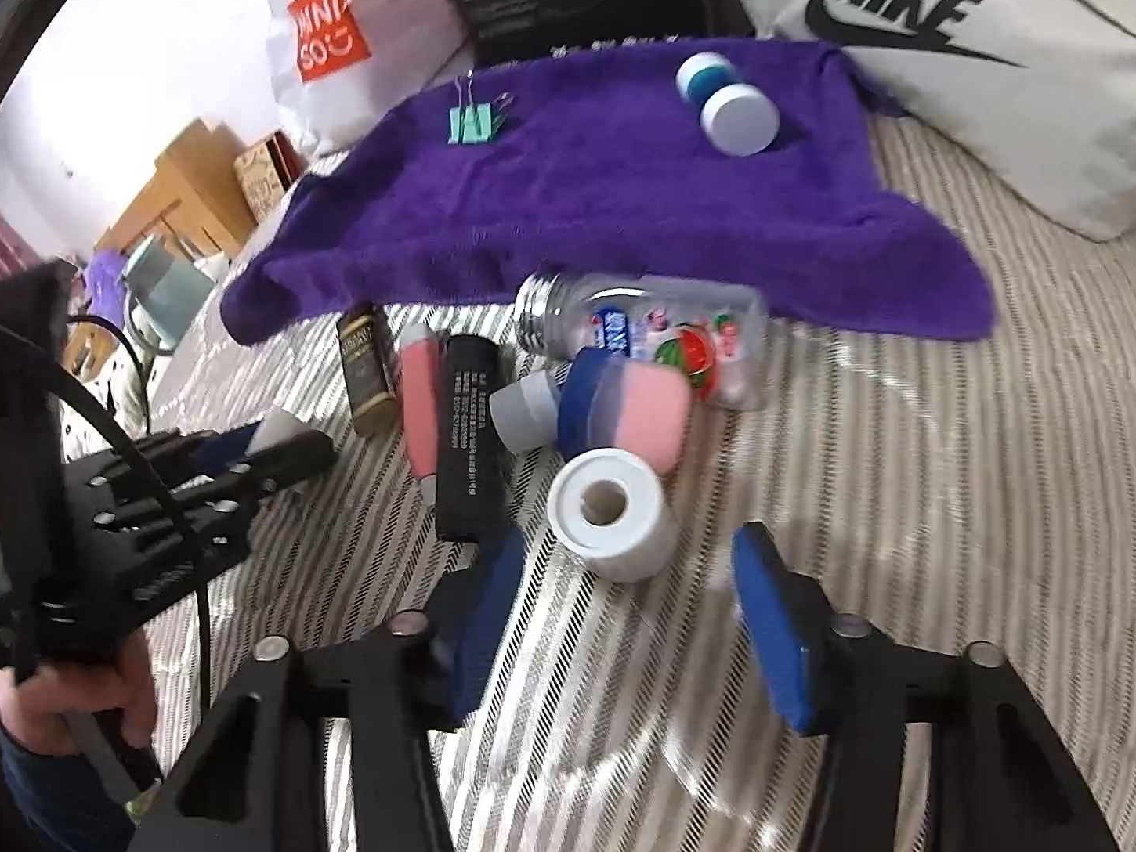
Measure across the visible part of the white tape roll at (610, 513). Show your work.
True size ≈ 2.8 cm
Edge pixels: (557, 536), (664, 497)
Size in the image = sqrt((664 - 557)^2 + (536 - 497)^2) = 114 px
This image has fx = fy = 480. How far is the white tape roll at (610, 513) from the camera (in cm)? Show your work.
Distance = focal length * true size / size in the image = 480 * 2.8 / 114 = 11.8 cm
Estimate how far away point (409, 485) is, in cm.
16.6
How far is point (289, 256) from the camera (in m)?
0.228
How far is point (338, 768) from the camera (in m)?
0.111
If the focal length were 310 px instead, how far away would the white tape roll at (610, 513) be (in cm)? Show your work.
Distance = focal length * true size / size in the image = 310 * 2.8 / 114 = 7.6 cm
